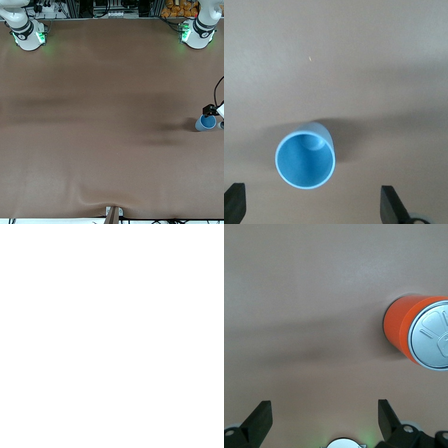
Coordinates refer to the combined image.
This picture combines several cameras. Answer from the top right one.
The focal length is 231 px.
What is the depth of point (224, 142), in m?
0.41
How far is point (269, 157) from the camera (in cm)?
41.1
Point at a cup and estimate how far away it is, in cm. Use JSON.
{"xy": [305, 156], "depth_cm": 38.3}
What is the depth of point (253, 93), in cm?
39.0
